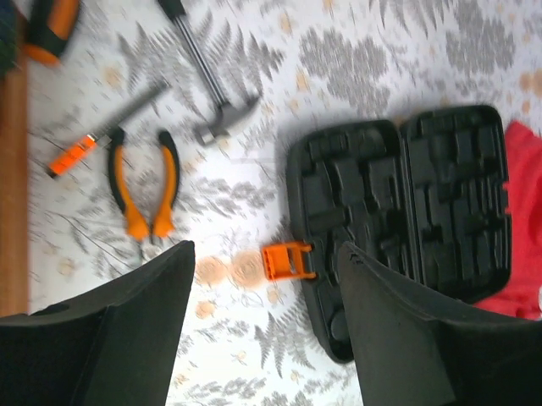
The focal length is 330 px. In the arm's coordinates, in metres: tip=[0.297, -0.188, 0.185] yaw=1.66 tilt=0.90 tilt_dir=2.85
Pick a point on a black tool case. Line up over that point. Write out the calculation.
Black tool case: pixel (412, 194)
Spot straight below the gripper: (190, 217)
Offset right in the picture: about 0.251 m
Offset up in the picture: about 0.020 m
Picture right, in the arm's axes = (cos(yaw), sin(yaw)) = (cos(1.66), sin(1.66)) = (-0.089, 0.996)
Picture up, in the arm's axes = (-sin(yaw), cos(yaw)) = (-0.996, -0.089)
Move = offset right * picture right + offset up * picture up = 0.251 * (-0.089, 0.996) + 0.020 * (-0.996, -0.089) = (-0.042, 0.248) m
Target = tip + move = (0.297, -0.188) + (-0.042, 0.248) = (0.255, 0.060) m
Distance to move = sqrt((-0.042)^2 + 0.248^2) = 0.252 m
Already lined up (within 0.02 m)? 0.252 >= 0.02, so no
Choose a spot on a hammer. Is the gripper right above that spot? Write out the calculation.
Hammer: pixel (230, 118)
Spot straight below the gripper: (190, 217)
Offset right in the picture: about 0.035 m
Offset up in the picture: about 0.091 m
Picture right, in the arm's axes = (cos(yaw), sin(yaw)) = (cos(1.66), sin(1.66)) = (-0.089, 0.996)
Picture up, in the arm's axes = (-sin(yaw), cos(yaw)) = (-0.996, -0.089)
Move = offset right * picture right + offset up * picture up = 0.035 * (-0.089, 0.996) + 0.091 * (-0.996, -0.089) = (-0.094, 0.027) m
Target = tip + move = (0.297, -0.188) + (-0.094, 0.027) = (0.203, -0.161) m
Distance to move = sqrt((-0.094)^2 + 0.027^2) = 0.098 m
Lined up (within 0.02 m)? 0.098 >= 0.02, so no
